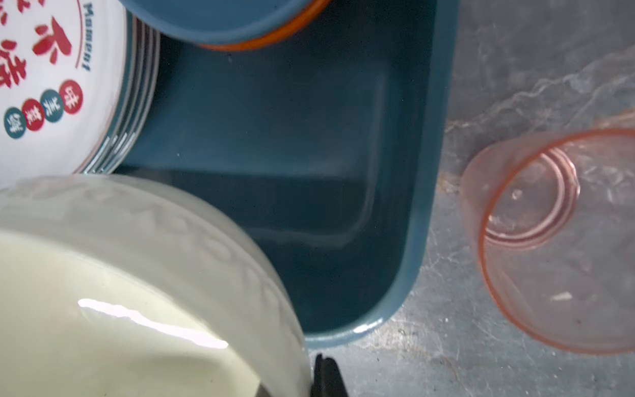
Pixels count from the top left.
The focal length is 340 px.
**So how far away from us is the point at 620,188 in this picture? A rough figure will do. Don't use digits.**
Eighteen centimetres.

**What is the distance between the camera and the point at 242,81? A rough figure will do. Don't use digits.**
Twenty centimetres.

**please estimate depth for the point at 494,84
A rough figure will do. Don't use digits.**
Eighteen centimetres.

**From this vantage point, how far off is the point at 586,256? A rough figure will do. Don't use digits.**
Twenty centimetres.

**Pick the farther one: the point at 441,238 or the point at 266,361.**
The point at 441,238.

